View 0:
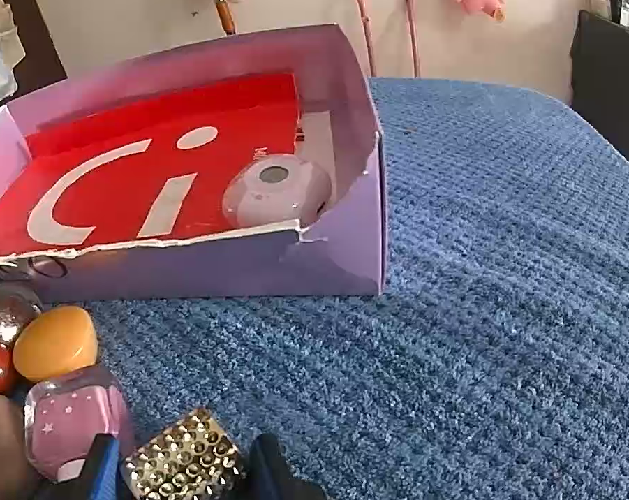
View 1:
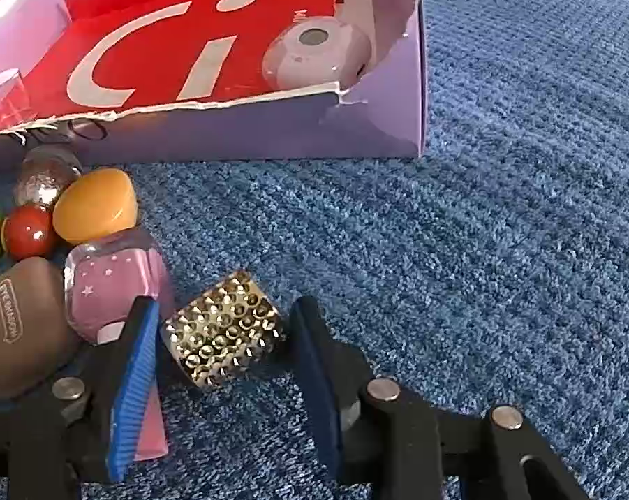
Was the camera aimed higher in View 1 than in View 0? no
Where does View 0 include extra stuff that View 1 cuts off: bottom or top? top
